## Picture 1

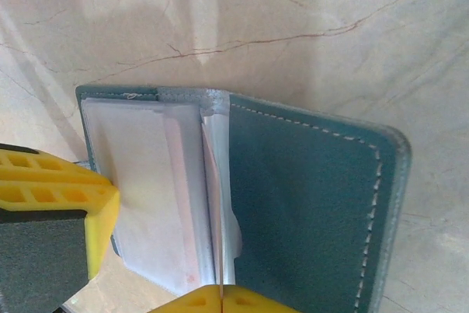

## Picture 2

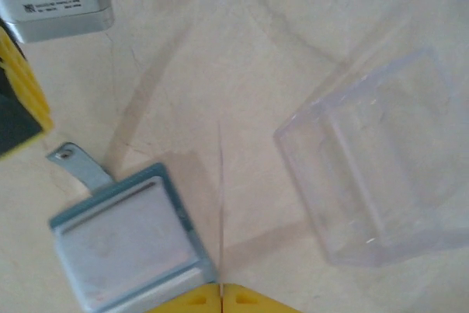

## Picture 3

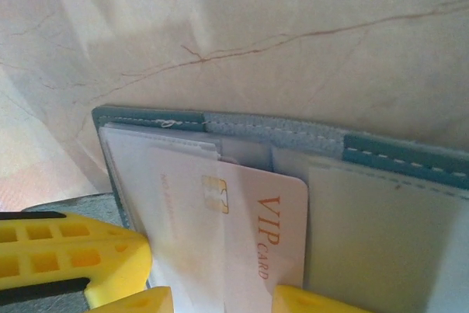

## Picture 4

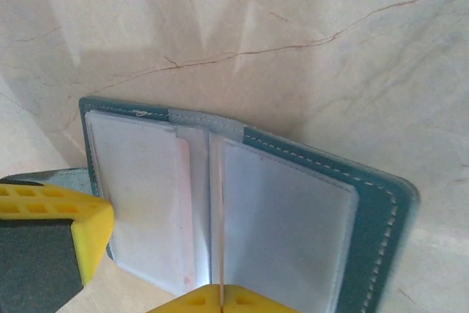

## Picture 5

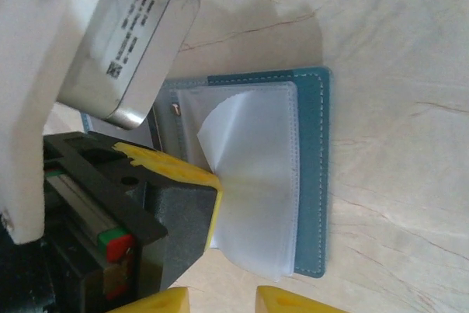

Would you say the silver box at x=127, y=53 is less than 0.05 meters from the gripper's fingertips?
no
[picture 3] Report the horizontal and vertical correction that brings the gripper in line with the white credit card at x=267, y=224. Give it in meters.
I'd say 0.013 meters to the right and 0.026 meters up.
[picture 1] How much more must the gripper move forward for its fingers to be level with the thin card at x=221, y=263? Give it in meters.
Roughly 0.032 meters.
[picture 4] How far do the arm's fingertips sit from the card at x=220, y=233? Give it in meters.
The gap is 0.039 meters.
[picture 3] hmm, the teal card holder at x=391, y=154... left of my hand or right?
The answer is right.
